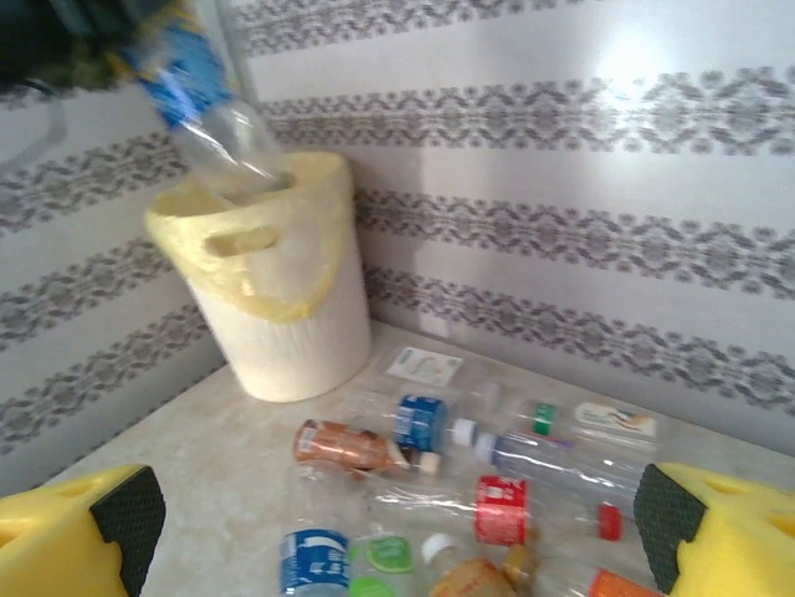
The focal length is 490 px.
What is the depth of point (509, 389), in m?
0.655
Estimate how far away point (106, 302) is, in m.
0.719
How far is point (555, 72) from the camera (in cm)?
48.8
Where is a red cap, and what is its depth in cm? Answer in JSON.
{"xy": [611, 521], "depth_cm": 42.7}
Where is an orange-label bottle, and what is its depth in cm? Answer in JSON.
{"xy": [485, 575], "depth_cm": 38.8}
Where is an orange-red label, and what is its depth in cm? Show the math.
Location: (501, 515)
Edge pixels: (500, 544), (503, 478)
Span in pixels = √((503 − 500)² + (544 − 478)²) = 66 px
True span ≈ 5.7 cm
Distance = focal length × true span / span in pixels = 490 × 5.7 / 66 = 42.3 cm
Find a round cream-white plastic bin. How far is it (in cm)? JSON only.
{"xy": [268, 268], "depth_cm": 57.2}
